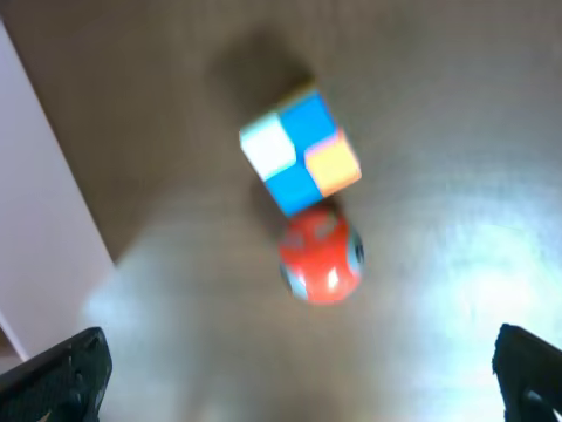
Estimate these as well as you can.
For point (230, 237) versus the multicoloured cube seen at (299, 150), the deeper object is point (230, 237).
Measured from the camera, the farther of point (280, 288) and the orange-red ball seen at (320, 258) is point (280, 288).
Straight-line distance, the multicoloured cube seen at (299, 150) to the orange-red ball seen at (320, 258): 2.7 in.
Comparing point (279, 136) and point (518, 260), the smaller distance from the camera belongs to point (279, 136).
The estimated depth of point (504, 203) from the camera is 10.1 in.
The scene depth at point (417, 144) is 9.7 in.
The camera sees point (255, 90) at a depth of 9.5 in.
